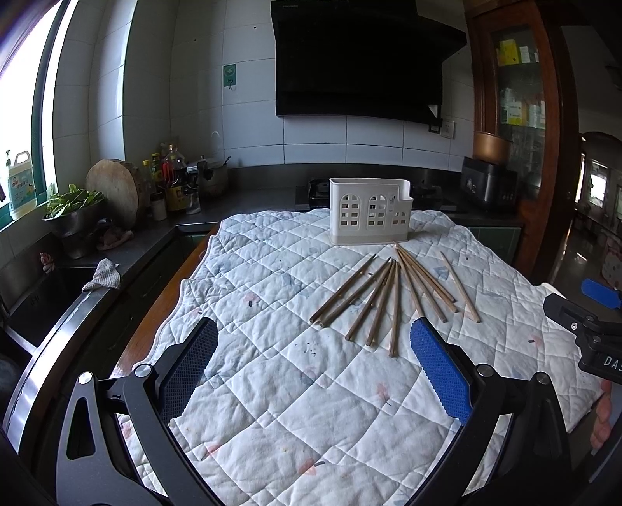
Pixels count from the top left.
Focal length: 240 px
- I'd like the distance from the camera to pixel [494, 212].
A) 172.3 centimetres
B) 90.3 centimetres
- B
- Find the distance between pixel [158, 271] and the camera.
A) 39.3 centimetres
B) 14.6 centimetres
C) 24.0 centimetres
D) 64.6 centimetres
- D
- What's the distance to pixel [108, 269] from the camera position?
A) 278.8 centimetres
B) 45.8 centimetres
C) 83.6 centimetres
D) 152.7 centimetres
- B
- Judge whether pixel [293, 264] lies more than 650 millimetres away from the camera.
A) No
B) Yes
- A
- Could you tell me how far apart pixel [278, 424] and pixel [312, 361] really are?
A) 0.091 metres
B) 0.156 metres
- A
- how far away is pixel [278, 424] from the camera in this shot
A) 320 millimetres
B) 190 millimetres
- B
